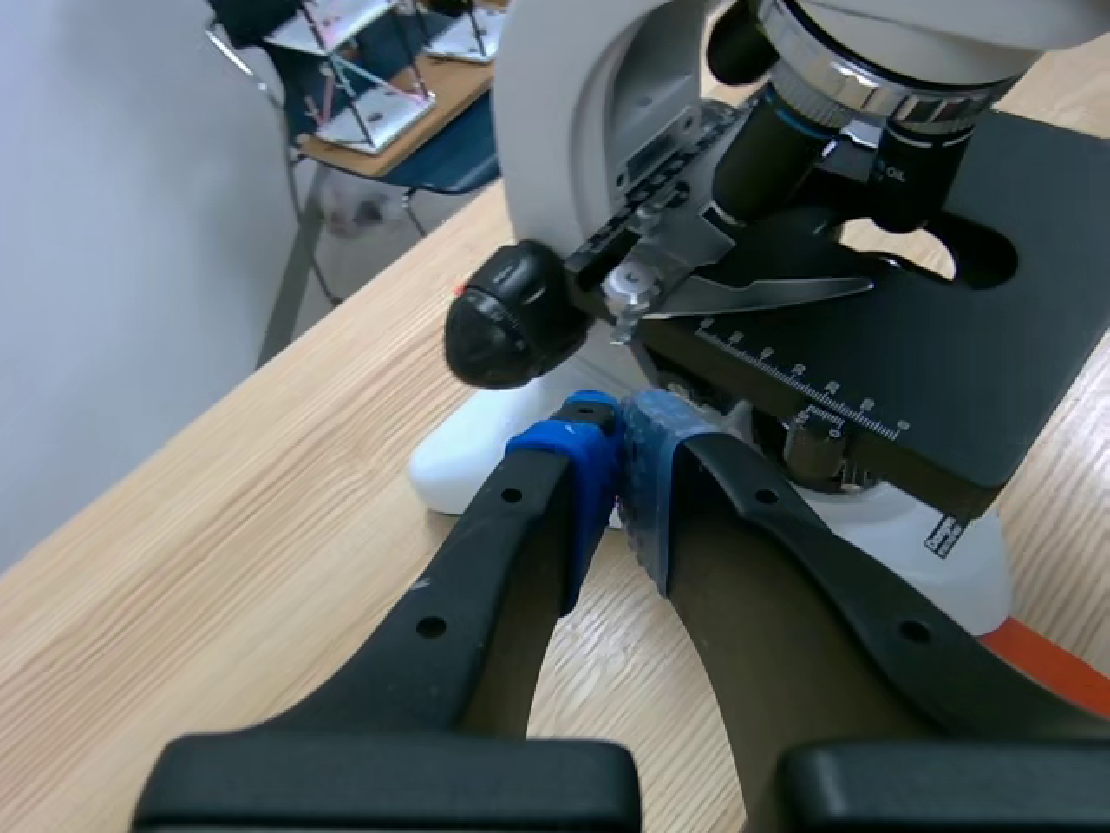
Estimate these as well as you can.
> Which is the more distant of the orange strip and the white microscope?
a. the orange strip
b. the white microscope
a
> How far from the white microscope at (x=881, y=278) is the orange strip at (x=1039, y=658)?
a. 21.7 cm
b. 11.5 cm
a
